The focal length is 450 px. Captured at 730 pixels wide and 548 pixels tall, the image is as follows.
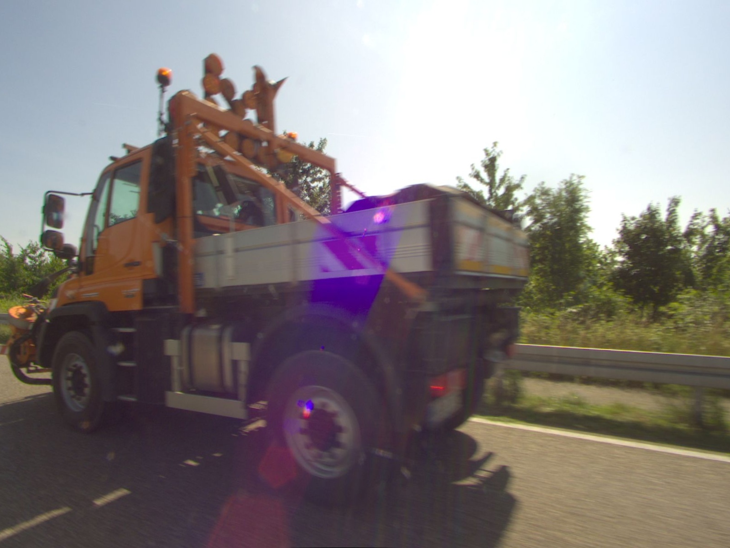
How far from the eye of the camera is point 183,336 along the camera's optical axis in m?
3.95

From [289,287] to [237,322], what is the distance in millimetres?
825

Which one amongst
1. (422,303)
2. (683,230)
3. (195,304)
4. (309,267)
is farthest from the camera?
(683,230)

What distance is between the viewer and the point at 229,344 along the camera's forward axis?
11.1 feet

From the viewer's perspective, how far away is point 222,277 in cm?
347

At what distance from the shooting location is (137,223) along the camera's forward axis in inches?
164

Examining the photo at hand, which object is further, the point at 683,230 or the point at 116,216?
the point at 683,230

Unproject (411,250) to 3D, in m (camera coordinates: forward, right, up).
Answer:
(2.67, 0.27, 0.13)

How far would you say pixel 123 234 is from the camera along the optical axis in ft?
14.1

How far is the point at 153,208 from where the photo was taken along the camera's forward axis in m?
4.00

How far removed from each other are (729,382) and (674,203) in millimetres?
10076

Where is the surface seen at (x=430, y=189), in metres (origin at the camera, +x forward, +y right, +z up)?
(2.81, 0.40, 0.50)

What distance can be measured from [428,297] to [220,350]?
5.87 ft

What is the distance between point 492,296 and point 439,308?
111 cm

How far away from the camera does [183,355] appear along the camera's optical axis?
3664 mm

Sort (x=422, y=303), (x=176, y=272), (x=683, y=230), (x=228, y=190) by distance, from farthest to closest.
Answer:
(x=683, y=230) > (x=228, y=190) > (x=176, y=272) > (x=422, y=303)

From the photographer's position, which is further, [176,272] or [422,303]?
[176,272]

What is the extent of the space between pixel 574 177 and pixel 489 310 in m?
10.8

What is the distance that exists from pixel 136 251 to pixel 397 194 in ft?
8.44

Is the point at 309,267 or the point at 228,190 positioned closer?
the point at 309,267

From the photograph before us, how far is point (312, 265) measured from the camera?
3014 millimetres

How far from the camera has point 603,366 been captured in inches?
203

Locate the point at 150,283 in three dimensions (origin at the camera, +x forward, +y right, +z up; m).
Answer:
(4.03, -1.99, -0.09)
